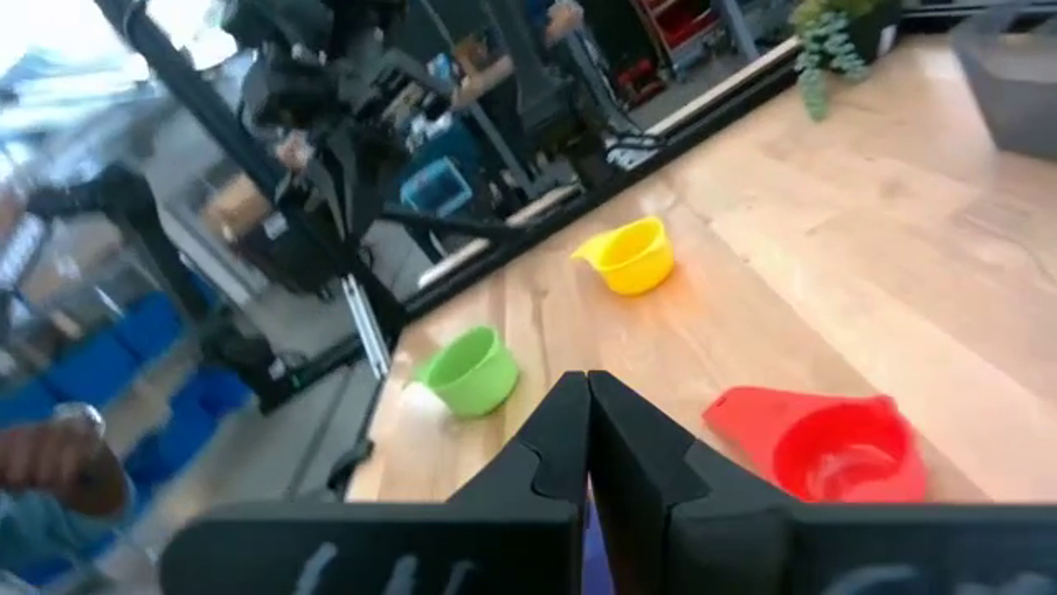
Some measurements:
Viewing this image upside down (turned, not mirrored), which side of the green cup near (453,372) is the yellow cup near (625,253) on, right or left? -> left
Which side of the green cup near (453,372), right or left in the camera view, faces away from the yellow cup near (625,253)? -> left
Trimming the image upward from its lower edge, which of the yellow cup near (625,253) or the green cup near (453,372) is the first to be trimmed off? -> the green cup
